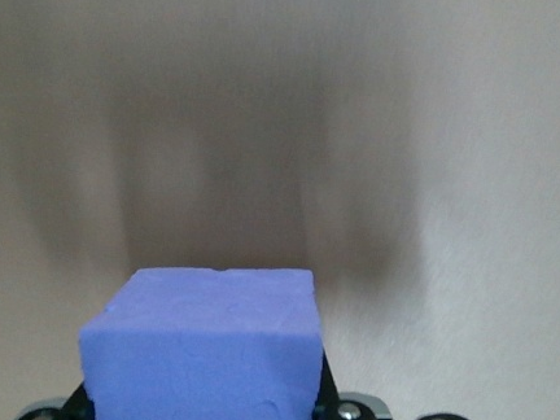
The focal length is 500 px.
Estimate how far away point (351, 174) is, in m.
0.173
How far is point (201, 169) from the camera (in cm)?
18.0
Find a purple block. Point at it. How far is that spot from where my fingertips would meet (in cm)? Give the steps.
Where the fingertips would meet: pixel (215, 363), depth: about 16.4 cm
Purple block: pixel (202, 359), depth: about 11.6 cm
Ahead = object depth - fingertip depth = 11.6 - 16.4 = -4.8 cm
Right of the fingertips: about 0.0 cm
Down from the fingertips: about -1.8 cm
Straight-line distance = sqrt(ahead^2 + right^2 + down^2) = sqrt((-4.8)^2 + 0.0^2 + (-1.8)^2) = 5.1 cm
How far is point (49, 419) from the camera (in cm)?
11.2
